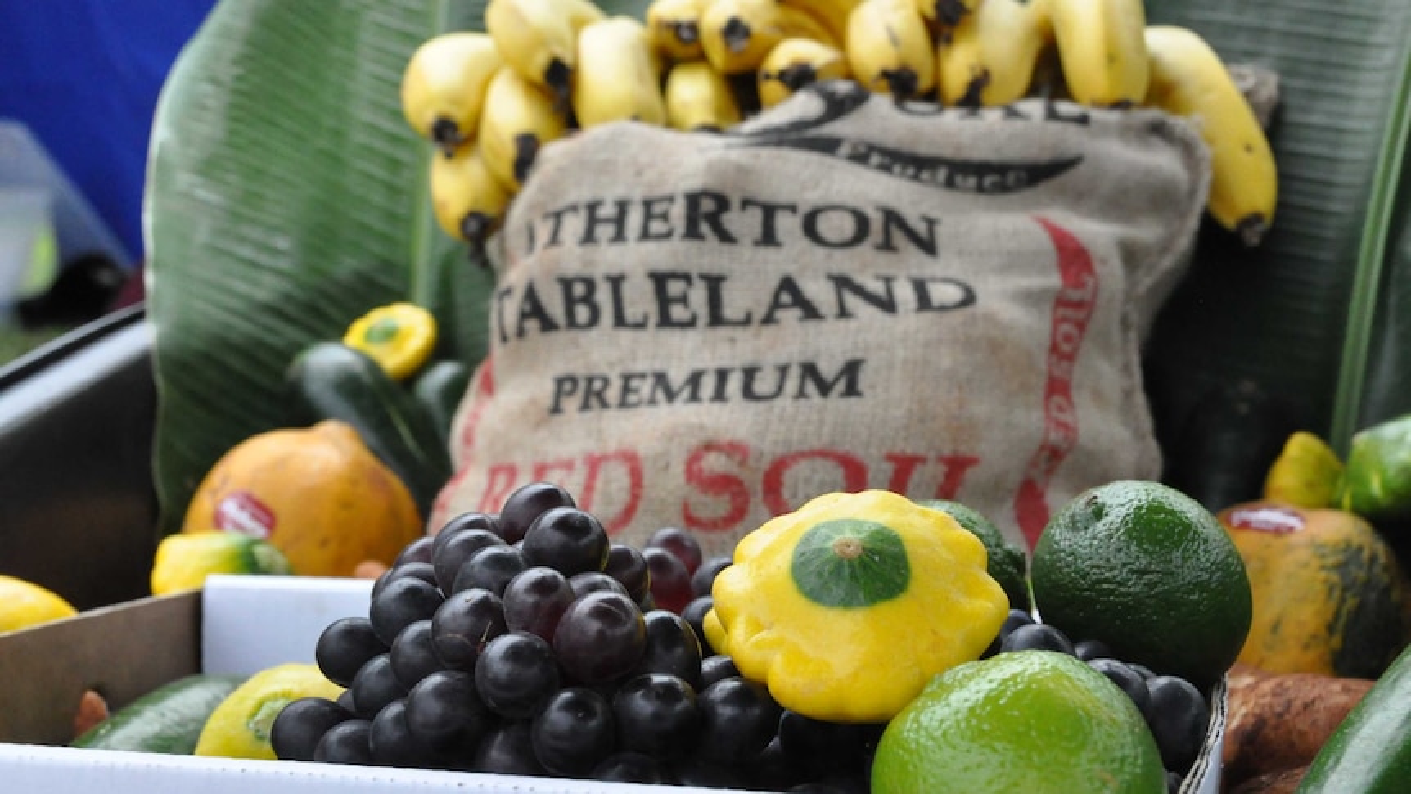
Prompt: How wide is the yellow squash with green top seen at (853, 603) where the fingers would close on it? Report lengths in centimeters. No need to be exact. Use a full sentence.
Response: A grasp on the yellow squash with green top seen at (853, 603) requires a jaw opening of about 8 cm.

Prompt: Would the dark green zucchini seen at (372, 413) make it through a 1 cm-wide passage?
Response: no

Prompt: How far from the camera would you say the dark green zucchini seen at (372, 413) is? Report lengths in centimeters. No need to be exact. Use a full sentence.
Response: In this image, the depth of the dark green zucchini seen at (372, 413) is roughly 110 cm.

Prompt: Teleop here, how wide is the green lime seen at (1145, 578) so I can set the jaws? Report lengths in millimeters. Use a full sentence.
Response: The span of the green lime seen at (1145, 578) from edge to edge is 64 mm.

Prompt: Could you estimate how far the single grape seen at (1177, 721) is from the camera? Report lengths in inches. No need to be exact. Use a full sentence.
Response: From the viewpoint of this photo, the single grape seen at (1177, 721) is 22 in away.

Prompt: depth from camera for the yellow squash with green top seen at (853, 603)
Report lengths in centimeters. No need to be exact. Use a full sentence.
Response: The yellow squash with green top seen at (853, 603) appears at a camera distance of 54 cm.

